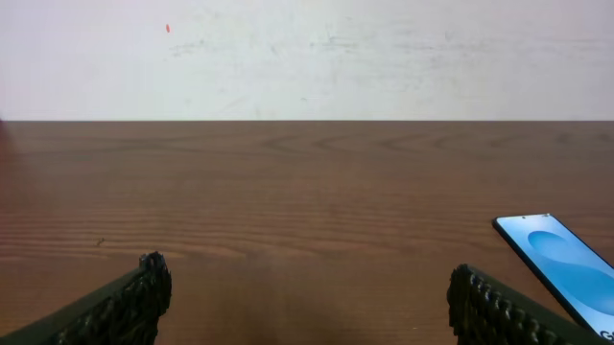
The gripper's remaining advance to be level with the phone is 16 cm.
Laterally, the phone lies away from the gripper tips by 25 cm to the right.
